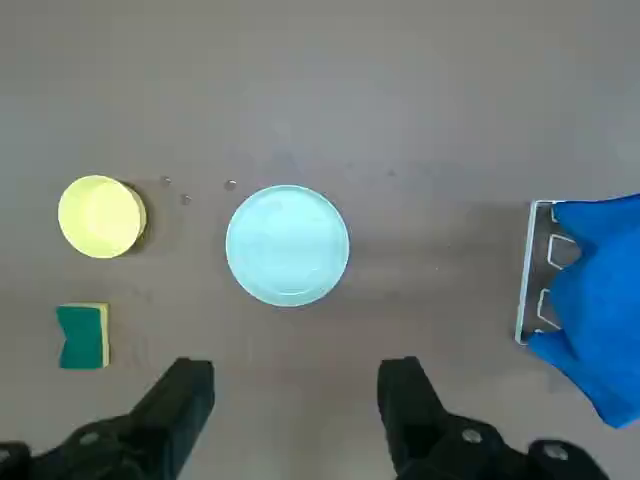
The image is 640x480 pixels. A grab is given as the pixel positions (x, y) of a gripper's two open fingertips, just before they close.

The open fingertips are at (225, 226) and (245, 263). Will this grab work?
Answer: No

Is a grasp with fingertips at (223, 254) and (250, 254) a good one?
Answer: Yes

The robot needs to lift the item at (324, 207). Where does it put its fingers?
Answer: [[318, 265], [344, 281]]

